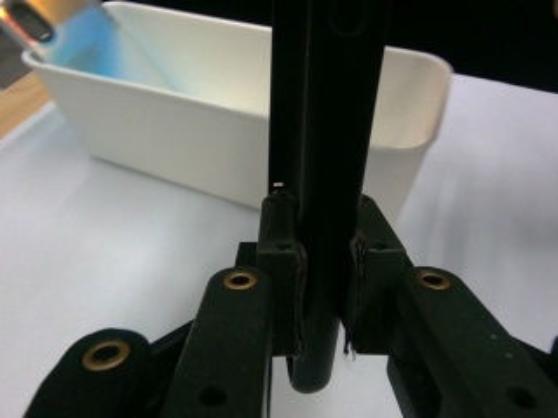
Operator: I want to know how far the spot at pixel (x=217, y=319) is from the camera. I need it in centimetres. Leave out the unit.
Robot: 6.3
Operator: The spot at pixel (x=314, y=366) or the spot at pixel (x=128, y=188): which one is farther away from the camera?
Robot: spot at pixel (x=128, y=188)
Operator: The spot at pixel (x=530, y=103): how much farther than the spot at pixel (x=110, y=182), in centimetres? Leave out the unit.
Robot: 5.6
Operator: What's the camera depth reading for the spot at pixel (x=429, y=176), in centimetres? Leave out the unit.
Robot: 30.6
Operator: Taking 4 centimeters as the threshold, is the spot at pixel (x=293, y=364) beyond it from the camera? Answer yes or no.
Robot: yes
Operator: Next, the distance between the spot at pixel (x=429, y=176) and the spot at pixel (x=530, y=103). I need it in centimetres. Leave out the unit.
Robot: 15.5
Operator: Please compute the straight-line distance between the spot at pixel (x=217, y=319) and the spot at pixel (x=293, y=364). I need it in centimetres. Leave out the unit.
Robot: 4.3
